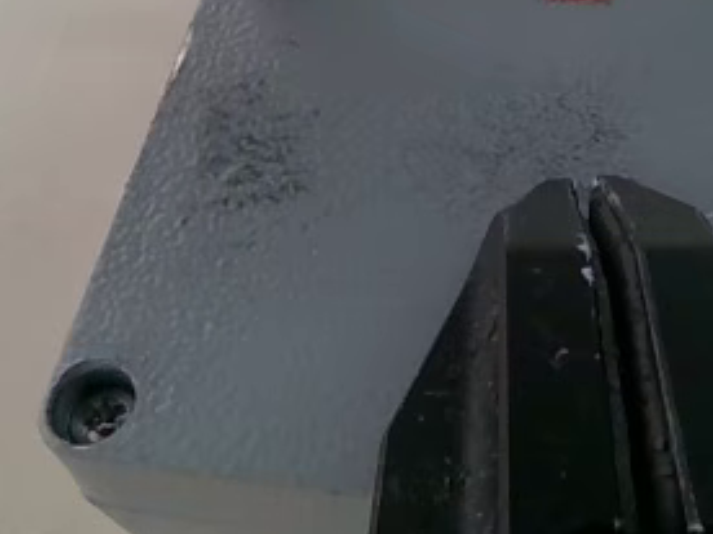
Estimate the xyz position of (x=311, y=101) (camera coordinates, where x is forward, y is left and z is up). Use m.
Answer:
(0.107, 0.005, 0.017)

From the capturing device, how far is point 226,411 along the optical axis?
92 mm

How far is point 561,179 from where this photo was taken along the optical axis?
0.100 m

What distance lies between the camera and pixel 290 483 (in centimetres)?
8.8

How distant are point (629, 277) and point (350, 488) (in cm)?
2.9

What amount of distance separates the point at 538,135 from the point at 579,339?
38 mm

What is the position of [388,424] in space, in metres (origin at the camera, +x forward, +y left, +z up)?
(0.081, -0.003, -0.012)

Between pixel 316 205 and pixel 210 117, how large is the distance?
16 mm

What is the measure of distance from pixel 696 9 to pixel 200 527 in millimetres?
76

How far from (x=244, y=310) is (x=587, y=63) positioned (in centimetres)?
4.5

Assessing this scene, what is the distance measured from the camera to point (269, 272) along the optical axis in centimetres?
9.8

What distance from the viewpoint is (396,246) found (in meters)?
0.098

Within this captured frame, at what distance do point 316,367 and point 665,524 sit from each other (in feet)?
0.132

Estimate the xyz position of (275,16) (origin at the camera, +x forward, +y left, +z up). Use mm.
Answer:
(112, 9, 28)

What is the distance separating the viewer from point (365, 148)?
10.4 centimetres

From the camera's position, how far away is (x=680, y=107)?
0.341 feet

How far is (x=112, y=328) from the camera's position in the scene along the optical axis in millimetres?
97

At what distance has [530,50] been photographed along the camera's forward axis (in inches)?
4.26

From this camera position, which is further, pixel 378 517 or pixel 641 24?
pixel 641 24

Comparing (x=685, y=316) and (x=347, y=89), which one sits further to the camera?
(x=347, y=89)
